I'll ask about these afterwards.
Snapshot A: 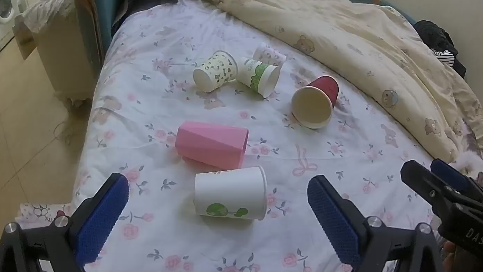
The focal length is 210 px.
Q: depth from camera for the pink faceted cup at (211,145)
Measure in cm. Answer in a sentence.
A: The range from the camera to the pink faceted cup at (211,145) is 28.2 cm.
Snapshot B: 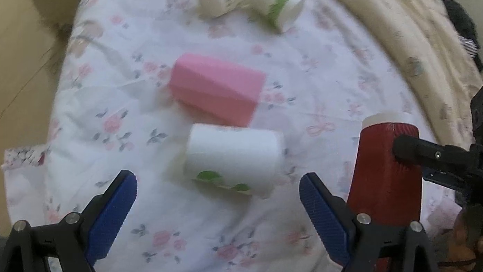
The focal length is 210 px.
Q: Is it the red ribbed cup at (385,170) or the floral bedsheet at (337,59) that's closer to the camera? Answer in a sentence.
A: In the depth comparison of the red ribbed cup at (385,170) and the floral bedsheet at (337,59), the closer one is the red ribbed cup.
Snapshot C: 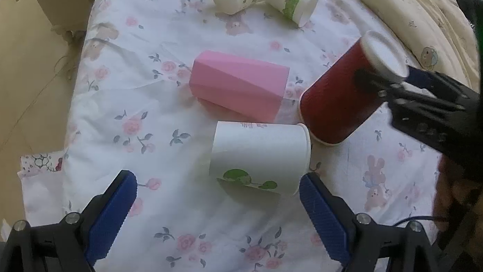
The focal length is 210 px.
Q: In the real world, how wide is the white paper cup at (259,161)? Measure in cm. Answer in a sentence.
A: A gripper closing on the white paper cup at (259,161) needs an opening of about 5.9 cm.
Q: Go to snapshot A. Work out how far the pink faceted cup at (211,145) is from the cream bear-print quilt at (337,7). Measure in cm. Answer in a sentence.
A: The cream bear-print quilt at (337,7) lies at a distance from the pink faceted cup at (211,145) of about 95.4 cm.
